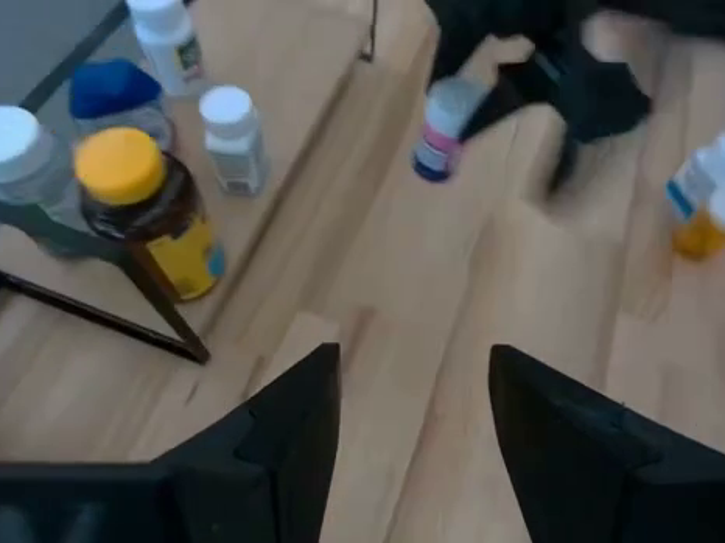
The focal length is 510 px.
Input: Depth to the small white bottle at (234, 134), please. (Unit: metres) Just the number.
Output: 0.386
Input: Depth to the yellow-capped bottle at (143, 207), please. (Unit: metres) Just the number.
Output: 0.304
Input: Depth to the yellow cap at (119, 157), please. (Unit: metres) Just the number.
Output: 0.291
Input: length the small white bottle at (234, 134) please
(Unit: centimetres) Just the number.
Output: 9.1
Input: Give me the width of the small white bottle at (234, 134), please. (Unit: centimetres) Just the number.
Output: 4.6
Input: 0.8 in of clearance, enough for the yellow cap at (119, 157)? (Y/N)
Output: N
